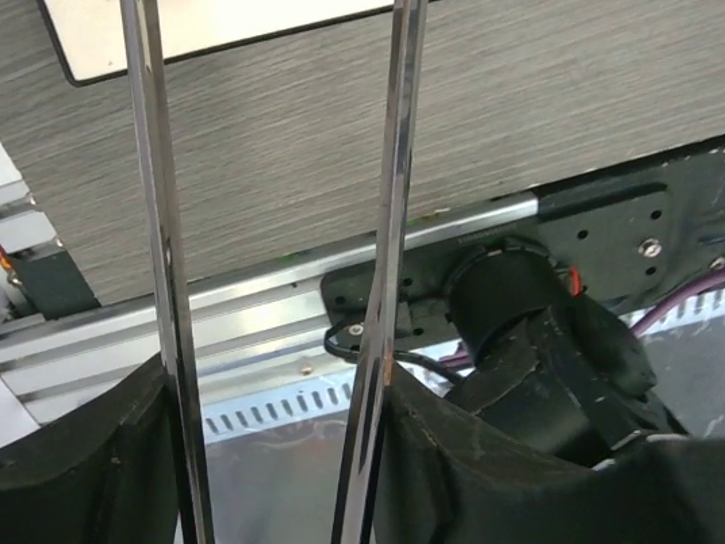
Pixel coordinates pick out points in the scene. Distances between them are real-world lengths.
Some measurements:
[request] I want to know how far the point at (238, 191) is from the point at (227, 8). Use a full sentence.
[reply] The distance separating the point at (238, 191) and the point at (227, 8) is roughly 9.6cm.
[request] Judging by depth only, is the point at (238, 191) nearer to the viewer than the point at (227, 8)? True or false?
[reply] False.
[request] how far away is the point at (279, 205) from the camera in this shot
Tell me briefly.
[reply] Measured from the camera, the point at (279, 205) is 31.4cm away.
[request] Need the farther of the point at (91, 502) and the point at (181, 104) from the camera. Use a full sentence.
[reply] Of the point at (91, 502) and the point at (181, 104), the camera is farther from the point at (181, 104).
[request] Please identify which of the point at (720, 117) and the point at (106, 489) is nearest the camera. Use a full sentence.
[reply] Of the point at (720, 117) and the point at (106, 489), the lower depth value goes to the point at (106, 489).
[request] Give me the direct distance from the point at (720, 117) to the point at (106, 489). Use a full sentence.
[reply] Measured in 3D, the distance from the point at (720, 117) to the point at (106, 489) is 35.3cm.
